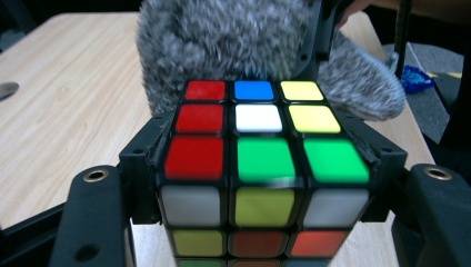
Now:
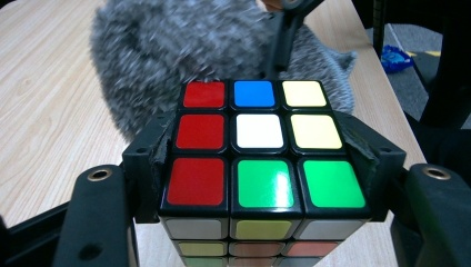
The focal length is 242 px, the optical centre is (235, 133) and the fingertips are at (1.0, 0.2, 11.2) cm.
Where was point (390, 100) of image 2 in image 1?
[408, 122]
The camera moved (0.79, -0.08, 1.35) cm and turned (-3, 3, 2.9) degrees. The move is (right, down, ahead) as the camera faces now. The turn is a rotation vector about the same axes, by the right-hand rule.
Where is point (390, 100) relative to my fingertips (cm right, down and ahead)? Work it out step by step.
Match in image 1: (408, 122)
Lens distortion: small
Corrected for the turn = (408, 122) rotated by (3, -3, -2.9) degrees = (389, 102)
Parallax in y = 102 - 100 = 2 px, too small to triangulate
Estimated depth ~ 23.8 cm
Right of the camera ~ 15.4 cm
Down from the camera ~ -3.3 cm
Offset = (right, down, depth) - fingertips = (15.4, -3.3, 23.8) - (1.0, 0.2, 11.2) = (14.4, -3.5, 12.6) cm
Would the fingertips close on that exact spot? no
